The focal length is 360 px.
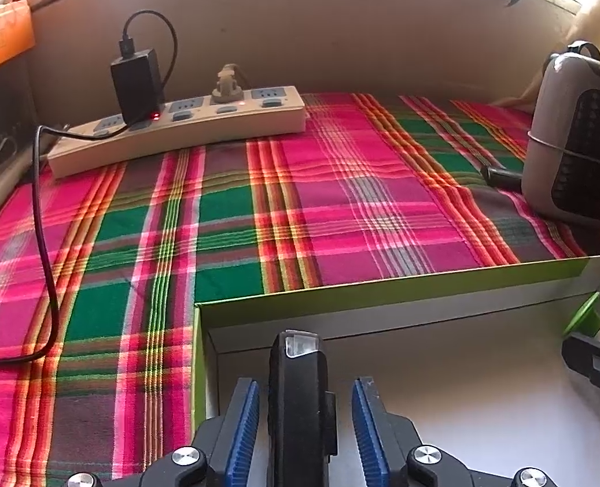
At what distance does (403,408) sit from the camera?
13.0 centimetres

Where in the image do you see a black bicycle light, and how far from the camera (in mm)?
(301, 424), 102 mm

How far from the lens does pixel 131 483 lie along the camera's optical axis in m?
0.065

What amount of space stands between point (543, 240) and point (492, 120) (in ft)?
0.797

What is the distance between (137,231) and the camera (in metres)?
0.221

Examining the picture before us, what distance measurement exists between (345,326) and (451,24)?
0.466 metres

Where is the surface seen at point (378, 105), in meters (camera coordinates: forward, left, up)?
(0.390, -0.089, 0.164)

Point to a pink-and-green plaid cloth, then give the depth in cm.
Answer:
[338,205], 23.3 cm

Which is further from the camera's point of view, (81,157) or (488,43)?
(488,43)

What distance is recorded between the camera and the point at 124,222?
23.0cm

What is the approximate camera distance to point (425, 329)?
158 millimetres

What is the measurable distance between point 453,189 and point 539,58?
0.402 metres

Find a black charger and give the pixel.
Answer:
(136, 84)

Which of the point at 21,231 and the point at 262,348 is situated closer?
the point at 262,348

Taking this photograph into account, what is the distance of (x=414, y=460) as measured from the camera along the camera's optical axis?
68 millimetres

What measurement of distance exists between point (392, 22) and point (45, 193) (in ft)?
1.486

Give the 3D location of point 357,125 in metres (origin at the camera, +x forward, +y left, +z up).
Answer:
(0.340, -0.056, 0.119)

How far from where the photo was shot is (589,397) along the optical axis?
12.4cm

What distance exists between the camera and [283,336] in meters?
0.125

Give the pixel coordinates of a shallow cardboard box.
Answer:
[362, 297]

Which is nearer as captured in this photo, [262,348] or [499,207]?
[262,348]

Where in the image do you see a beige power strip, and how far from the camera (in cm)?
[183, 127], 29.7 cm
